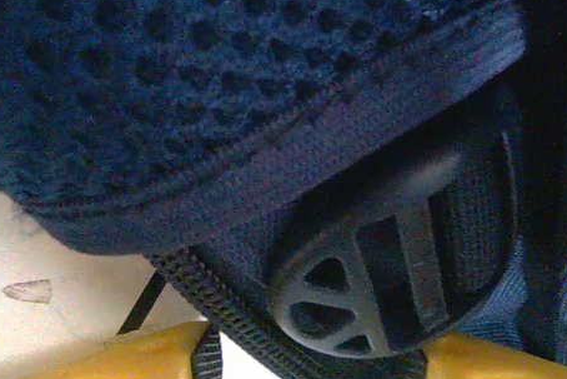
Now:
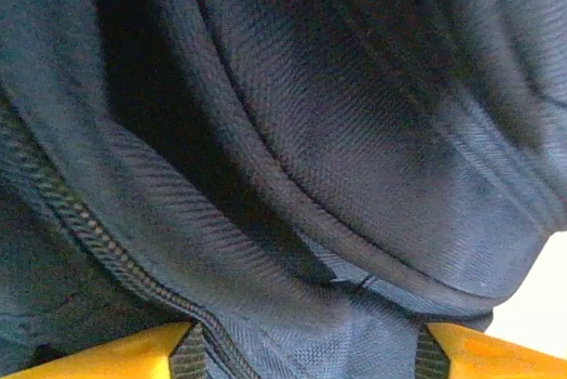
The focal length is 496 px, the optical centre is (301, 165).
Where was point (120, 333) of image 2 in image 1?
on the gripper
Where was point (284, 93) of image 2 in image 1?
moved
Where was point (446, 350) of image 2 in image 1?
on the gripper
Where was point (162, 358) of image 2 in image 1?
on the gripper
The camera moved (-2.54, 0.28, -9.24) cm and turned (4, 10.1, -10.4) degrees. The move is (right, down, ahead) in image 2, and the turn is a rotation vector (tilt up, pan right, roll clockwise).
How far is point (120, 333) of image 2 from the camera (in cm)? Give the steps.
Same point in image 1: it moves with the camera, so can't triangulate
Estimated depth: about 8.3 cm
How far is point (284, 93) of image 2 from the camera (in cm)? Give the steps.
Same point in image 1: it moved, so can't triangulate
Estimated depth: about 7.2 cm
